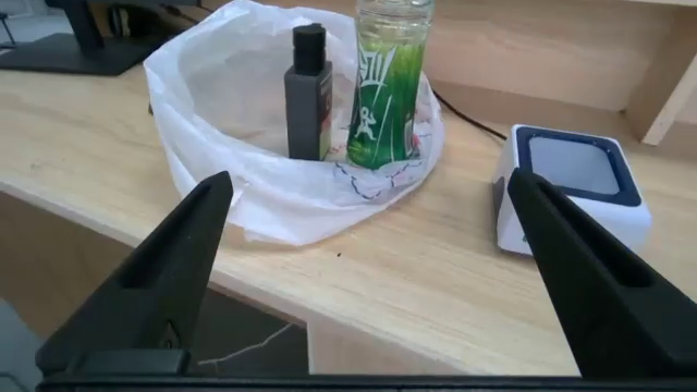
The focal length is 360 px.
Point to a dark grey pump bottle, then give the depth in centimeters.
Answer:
(307, 98), 35.8 centimeters

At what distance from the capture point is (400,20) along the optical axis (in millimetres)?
294

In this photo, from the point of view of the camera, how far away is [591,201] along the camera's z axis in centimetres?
27.2

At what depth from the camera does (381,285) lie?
280mm

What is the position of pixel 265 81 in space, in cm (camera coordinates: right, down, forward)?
(-10.4, -14.3, 44.4)

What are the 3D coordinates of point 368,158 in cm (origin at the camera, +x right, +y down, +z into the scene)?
(2.3, -3.9, 37.9)

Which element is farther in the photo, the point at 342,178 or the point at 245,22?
the point at 245,22

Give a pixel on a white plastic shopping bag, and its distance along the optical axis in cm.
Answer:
[272, 196], 29.6 cm

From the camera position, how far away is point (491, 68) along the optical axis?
1.982ft

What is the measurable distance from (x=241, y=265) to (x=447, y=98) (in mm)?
398

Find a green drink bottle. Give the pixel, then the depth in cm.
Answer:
(383, 93), 33.7 cm

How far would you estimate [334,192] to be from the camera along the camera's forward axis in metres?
0.310

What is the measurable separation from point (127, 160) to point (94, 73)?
0.993 feet

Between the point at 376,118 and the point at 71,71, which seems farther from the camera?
the point at 71,71

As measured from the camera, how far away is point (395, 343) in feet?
0.851

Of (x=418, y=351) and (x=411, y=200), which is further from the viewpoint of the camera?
(x=411, y=200)

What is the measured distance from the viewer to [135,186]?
39.5cm

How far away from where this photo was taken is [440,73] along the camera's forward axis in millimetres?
638

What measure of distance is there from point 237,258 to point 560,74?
57.0 centimetres

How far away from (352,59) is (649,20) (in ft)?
1.359
